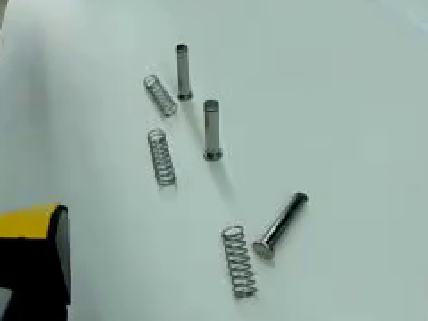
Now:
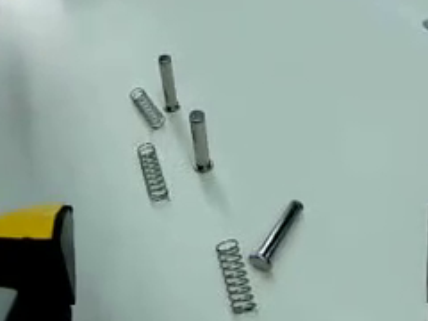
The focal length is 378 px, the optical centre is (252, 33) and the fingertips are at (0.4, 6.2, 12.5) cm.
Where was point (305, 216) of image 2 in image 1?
[309, 207]
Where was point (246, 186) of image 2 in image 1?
[254, 175]
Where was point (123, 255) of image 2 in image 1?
[130, 237]
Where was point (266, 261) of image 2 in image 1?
[269, 248]
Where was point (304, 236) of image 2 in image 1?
[307, 226]
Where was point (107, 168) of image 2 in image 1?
[118, 152]
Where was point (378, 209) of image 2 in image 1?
[381, 205]
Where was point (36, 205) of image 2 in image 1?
[34, 204]
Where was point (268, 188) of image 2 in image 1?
[274, 177]
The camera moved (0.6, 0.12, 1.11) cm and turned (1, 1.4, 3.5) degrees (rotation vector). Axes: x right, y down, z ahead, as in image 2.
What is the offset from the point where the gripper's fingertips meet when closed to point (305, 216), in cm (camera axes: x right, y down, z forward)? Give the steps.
In image 1: (309, 207)
Lens distortion: too large to triangulate
Estimated depth ~ 25.2 cm
Right of the camera ~ 3.9 cm
Down from the camera ~ 13.5 cm
From the fingertips = (right, down, depth) - fingertips = (3.9, 13.5, 25.2) - (0.4, 6.2, 12.5) = (3.5, 7.3, 12.7) cm
Between the fingers? no
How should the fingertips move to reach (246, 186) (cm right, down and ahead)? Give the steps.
In image 1: (254, 175)
Lens distortion: too large to triangulate
Estimated depth ~ 27.7 cm
Right of the camera ~ -0.4 cm
Down from the camera ~ 11.9 cm
From the fingertips = (right, down, depth) - fingertips = (-0.4, 11.9, 27.7) - (0.4, 6.2, 12.5) = (-0.8, 5.7, 15.2) cm
Between the fingers? no
